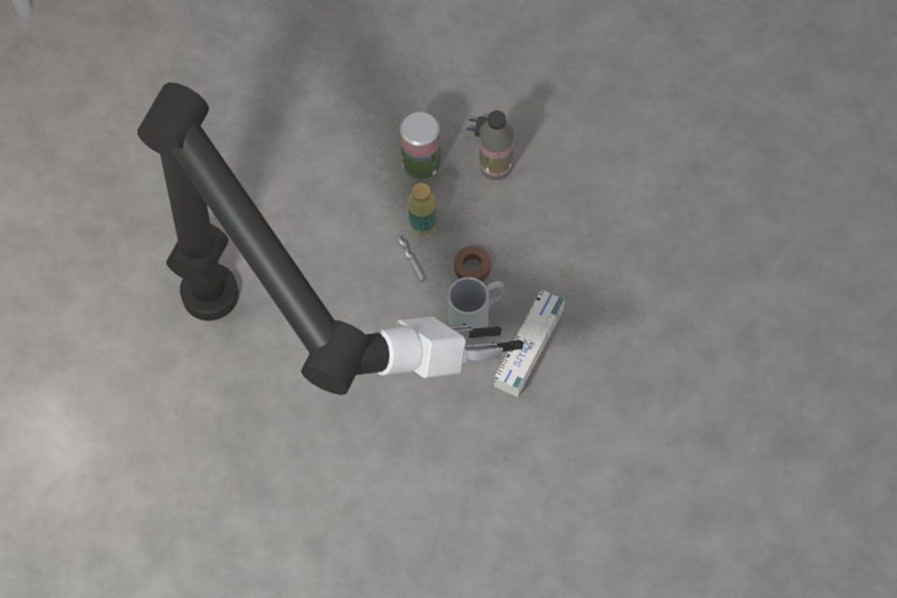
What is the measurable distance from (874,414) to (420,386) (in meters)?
0.734

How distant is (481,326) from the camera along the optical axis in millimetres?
3067

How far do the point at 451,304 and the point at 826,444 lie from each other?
64.1cm

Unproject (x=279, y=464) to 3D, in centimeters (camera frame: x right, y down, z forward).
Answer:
(-27.0, 26.6, 300.7)

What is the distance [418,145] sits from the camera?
3122 millimetres

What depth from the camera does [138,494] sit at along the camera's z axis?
2.988m

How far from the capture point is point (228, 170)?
2.592m

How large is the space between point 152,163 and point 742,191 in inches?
40.03

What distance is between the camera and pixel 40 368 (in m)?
3.085

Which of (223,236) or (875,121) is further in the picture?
(875,121)

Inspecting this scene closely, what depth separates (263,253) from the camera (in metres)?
2.573

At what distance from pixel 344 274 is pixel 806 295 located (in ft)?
2.535

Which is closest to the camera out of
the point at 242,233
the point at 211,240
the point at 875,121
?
the point at 242,233

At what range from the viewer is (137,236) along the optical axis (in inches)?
125.52

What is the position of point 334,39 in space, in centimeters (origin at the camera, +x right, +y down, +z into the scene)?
(-20.3, -46.3, 335.5)

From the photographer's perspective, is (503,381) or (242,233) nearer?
(242,233)

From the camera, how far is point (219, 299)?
3096 millimetres

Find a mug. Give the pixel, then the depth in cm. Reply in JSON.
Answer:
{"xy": [471, 302], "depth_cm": 311.0}
